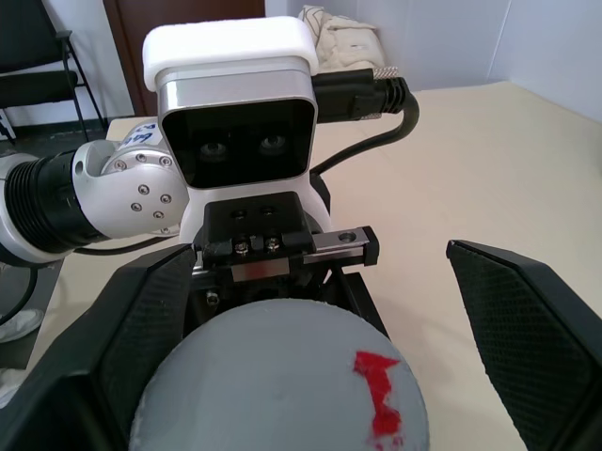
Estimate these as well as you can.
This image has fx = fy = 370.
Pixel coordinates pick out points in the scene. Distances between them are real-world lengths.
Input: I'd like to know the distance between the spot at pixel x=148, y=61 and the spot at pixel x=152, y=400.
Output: 7.9cm
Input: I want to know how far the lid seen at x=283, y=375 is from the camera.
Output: 6.3cm
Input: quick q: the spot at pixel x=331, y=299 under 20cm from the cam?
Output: yes
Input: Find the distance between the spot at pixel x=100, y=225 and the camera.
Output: 20.1cm
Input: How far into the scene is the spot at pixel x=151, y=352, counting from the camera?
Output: 7.2cm
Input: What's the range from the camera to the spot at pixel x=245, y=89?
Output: 9.3cm
